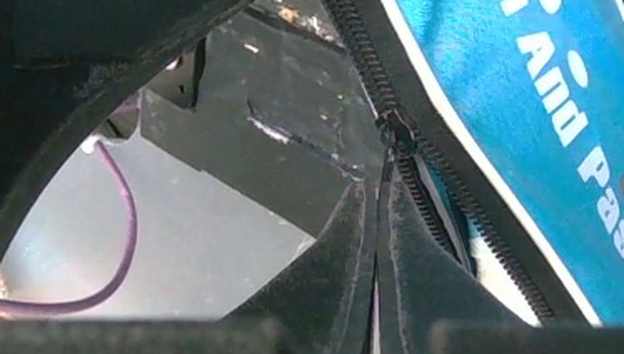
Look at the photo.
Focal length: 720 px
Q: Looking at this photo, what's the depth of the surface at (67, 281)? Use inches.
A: 27.2in
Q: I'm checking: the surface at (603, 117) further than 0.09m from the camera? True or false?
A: true
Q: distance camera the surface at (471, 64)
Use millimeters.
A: 167mm
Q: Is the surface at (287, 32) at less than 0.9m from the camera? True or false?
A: true
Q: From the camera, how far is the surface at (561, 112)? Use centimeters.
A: 18.4cm
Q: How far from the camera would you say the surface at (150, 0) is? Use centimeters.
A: 15.8cm
